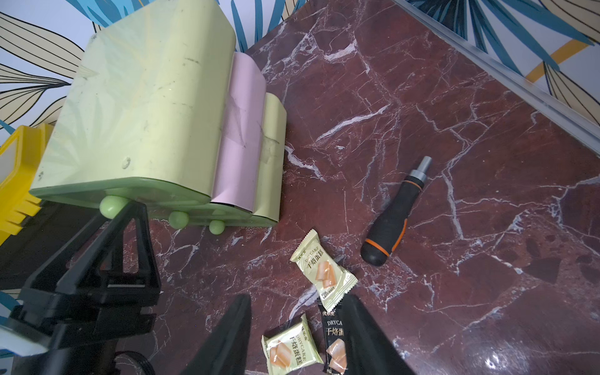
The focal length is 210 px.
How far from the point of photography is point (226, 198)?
0.226 meters

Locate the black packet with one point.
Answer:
(334, 344)

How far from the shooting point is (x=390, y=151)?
0.319m

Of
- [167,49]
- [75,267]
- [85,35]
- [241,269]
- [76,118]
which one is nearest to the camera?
[75,267]

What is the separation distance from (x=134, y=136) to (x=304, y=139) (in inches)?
10.34

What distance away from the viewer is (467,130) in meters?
0.289

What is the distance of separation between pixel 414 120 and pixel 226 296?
0.395 meters

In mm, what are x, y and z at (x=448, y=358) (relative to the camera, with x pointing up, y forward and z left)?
(-177, 229, -167)

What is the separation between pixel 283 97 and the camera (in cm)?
43.3

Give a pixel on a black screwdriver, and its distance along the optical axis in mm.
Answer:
(389, 223), 260 mm

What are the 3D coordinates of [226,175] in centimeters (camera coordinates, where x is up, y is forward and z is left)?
(1.0, 23.0, 7.5)

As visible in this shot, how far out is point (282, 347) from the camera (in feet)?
0.913

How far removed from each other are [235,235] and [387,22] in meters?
0.462

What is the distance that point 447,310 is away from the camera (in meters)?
0.241

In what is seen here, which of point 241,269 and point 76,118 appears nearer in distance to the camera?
point 76,118

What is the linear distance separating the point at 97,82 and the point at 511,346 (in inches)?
19.53

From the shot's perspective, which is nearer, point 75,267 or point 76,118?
point 75,267

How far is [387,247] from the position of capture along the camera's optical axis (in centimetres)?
25.4

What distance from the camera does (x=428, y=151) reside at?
0.299 m
